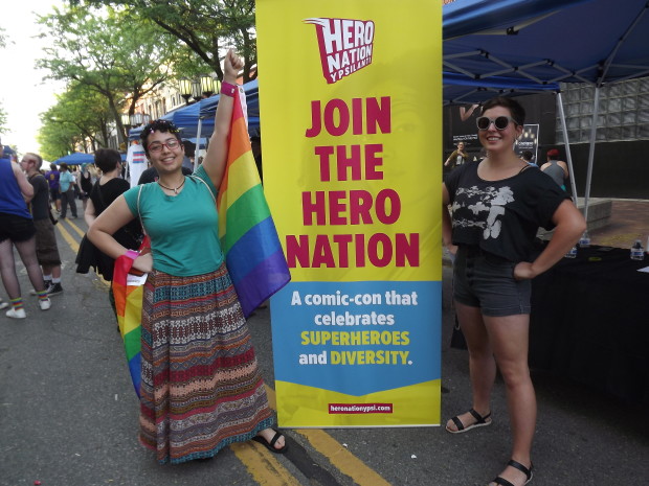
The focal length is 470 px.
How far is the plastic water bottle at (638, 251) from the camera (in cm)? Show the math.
Edges: (637, 239), (637, 260)
Real size ≈ 14.6 cm
Size in pixels = 260 - 239 = 21 px
Distance from the camera = focal length × real size / size in pixels = 470 × 14.6 / 21 = 326.8 cm
